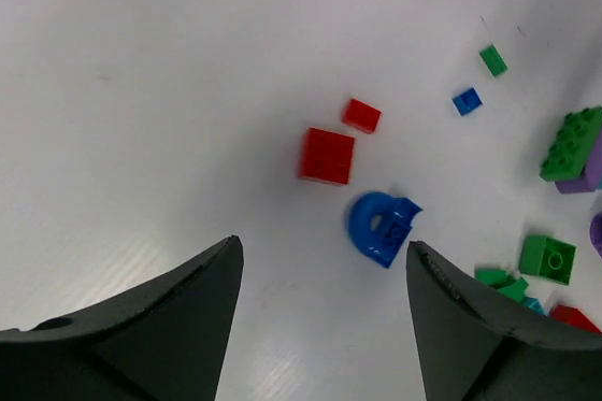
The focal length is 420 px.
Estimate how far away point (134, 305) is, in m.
0.09
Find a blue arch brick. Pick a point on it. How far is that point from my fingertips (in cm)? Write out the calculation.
Where the fingertips would meet: pixel (322, 247), depth ≈ 14.9 cm
Blue arch brick: pixel (383, 228), depth ≈ 28.4 cm
Forward = object depth − fingertip depth = 28.4 − 14.9 = 13.5 cm
Right of the fingertips ≈ 3.5 cm
Down from the fingertips ≈ 0.3 cm
Total distance = √(forward² + right² + down²) = √(13.5² + 3.5² + 0.3²) = 13.9 cm
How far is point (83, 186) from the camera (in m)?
0.24
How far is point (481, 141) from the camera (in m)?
0.33
